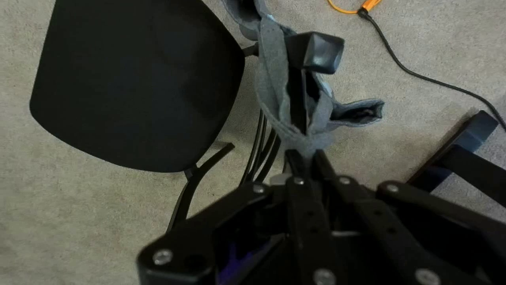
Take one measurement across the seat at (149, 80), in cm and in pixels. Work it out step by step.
True size: about 42.8 cm
Edge pixels: (41, 53), (233, 101)
Apparent size = sqrt((233 - 41)^2 + (101 - 53)^2) = 198 px
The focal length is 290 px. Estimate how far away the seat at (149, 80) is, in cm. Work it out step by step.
Distance from the camera = focal length * true size / apparent size = 290 * 42.8 / 198 = 62.7 cm
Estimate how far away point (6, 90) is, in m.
1.200
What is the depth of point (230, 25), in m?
1.026
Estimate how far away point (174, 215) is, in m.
0.621
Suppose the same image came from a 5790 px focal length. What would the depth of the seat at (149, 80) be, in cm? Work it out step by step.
Distance from the camera = focal length * true size / apparent size = 5790 * 42.8 / 198 = 1251.6 cm
